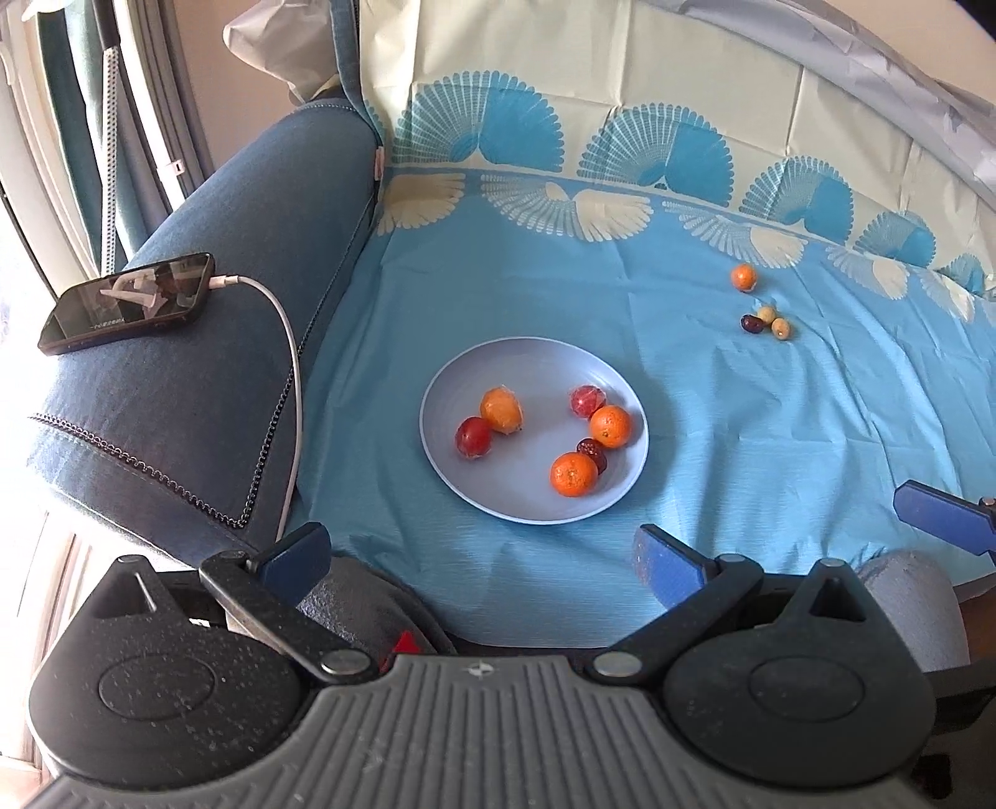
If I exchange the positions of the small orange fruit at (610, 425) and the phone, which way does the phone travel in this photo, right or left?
right

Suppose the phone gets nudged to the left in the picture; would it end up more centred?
no

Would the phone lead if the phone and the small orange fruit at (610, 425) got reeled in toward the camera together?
yes

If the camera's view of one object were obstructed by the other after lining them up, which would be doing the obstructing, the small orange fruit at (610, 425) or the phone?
the phone

